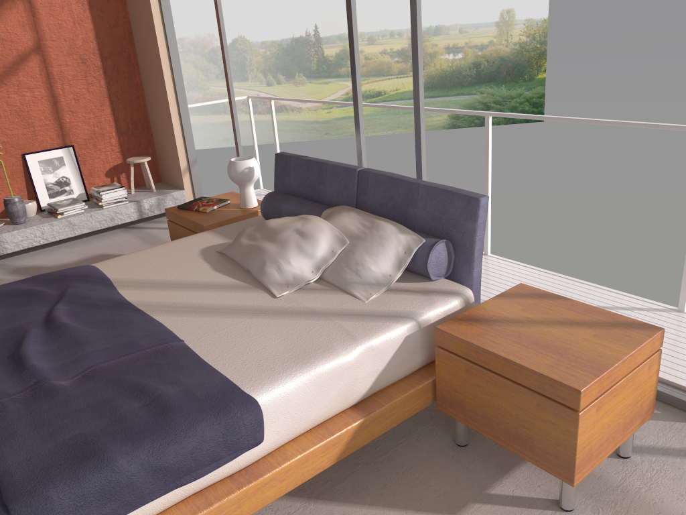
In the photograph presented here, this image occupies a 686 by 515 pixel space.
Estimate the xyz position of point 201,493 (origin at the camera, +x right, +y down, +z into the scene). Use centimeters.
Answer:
(-46, 77, 195)

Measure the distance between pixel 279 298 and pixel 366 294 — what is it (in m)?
0.39

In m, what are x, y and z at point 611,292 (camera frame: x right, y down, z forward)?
(1.61, 0.21, 3.56)

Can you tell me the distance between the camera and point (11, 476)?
1.67 m

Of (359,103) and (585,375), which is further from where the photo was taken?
(359,103)

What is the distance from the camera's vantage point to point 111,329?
2.48 metres

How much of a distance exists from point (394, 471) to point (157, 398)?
3.35 feet

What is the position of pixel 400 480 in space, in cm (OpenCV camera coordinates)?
(23, 88, 236)

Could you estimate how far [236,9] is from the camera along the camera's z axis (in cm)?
2105

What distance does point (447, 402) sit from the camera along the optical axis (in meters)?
2.41

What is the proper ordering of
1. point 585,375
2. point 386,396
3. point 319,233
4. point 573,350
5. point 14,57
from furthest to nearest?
point 14,57 → point 319,233 → point 386,396 → point 573,350 → point 585,375

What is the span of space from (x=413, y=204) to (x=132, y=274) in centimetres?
150

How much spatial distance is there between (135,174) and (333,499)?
15.9 ft

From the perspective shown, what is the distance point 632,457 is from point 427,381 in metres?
0.86

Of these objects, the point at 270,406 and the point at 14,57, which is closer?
the point at 270,406

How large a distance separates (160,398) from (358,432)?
0.75 m

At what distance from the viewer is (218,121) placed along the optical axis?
2251 cm

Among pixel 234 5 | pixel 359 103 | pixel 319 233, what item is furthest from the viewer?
pixel 234 5

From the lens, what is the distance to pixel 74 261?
16.7ft

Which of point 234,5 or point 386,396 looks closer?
point 386,396

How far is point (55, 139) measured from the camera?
224 inches

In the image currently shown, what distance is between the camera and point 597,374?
195cm

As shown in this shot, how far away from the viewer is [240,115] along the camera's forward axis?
73.5 ft
